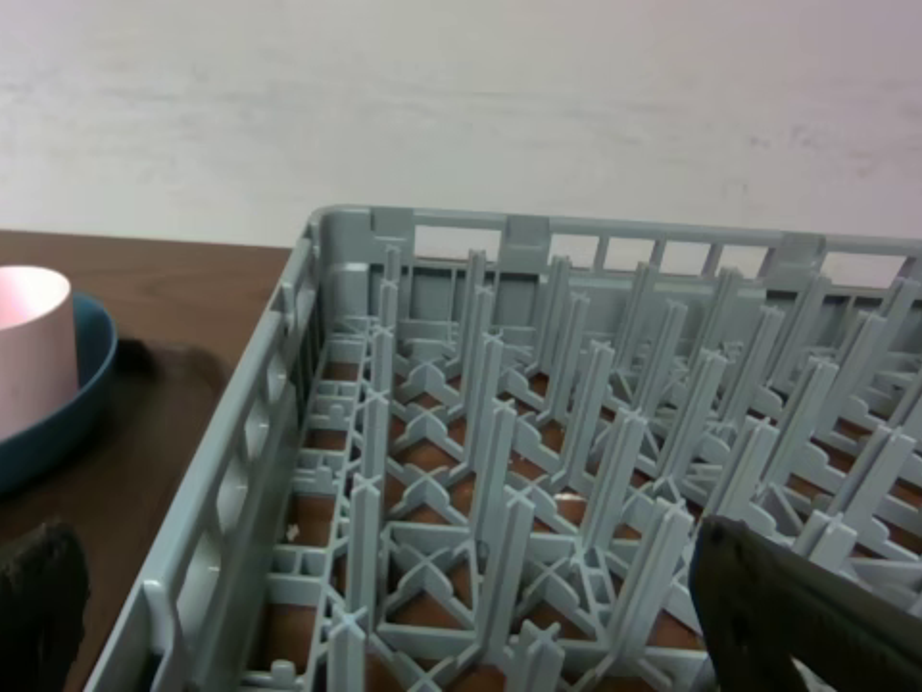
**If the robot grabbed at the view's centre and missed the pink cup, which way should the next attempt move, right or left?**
left

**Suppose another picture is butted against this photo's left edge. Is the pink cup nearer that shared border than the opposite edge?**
yes

